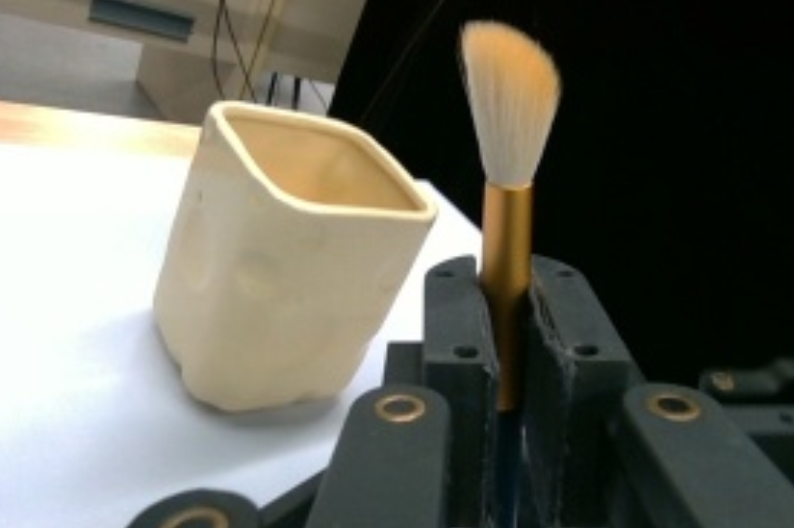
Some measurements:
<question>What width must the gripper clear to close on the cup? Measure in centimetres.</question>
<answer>9.6</answer>
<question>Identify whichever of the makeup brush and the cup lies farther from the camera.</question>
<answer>cup</answer>
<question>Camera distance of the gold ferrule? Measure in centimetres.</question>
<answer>9.3</answer>
